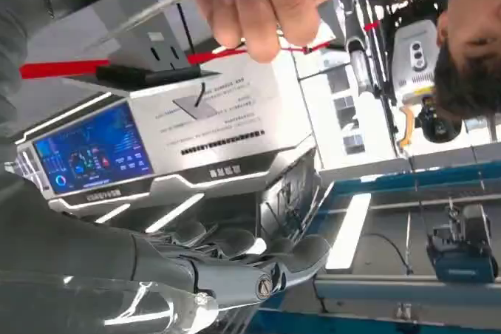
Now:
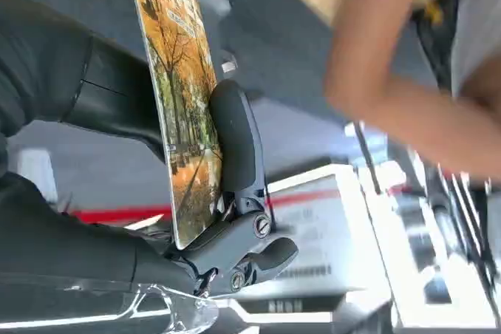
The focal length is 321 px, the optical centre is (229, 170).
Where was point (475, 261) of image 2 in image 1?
[381, 95]
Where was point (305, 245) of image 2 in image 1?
[239, 111]
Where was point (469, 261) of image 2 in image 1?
[376, 96]
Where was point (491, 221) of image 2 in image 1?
[395, 52]
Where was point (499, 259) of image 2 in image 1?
[398, 88]
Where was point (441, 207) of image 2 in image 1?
[356, 45]
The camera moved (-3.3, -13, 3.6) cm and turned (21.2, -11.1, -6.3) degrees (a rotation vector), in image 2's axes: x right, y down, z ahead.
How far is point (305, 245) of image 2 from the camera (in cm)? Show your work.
Same point in image 1: (239, 111)
Lens distortion: small
Without the rotation = (239, 111) rotated by (-21.2, 11.1, 6.3) degrees = (303, 236)
Shift in y = 236 - 245 = -9 px, too small to triangulate
Depth by eye ≈ 547.0 cm
